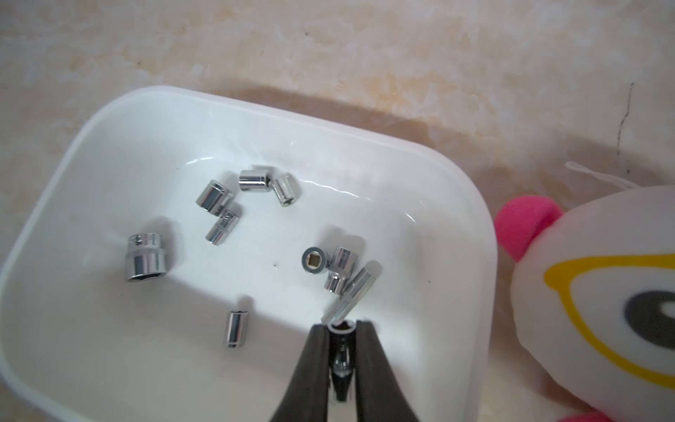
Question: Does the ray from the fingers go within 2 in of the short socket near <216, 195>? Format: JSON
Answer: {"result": false}

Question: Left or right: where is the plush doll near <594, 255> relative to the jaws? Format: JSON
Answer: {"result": "right"}

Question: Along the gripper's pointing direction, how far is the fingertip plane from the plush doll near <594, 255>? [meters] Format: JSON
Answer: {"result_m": 0.026}

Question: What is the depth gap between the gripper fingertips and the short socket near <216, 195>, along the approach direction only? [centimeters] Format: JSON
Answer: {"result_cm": 10.4}

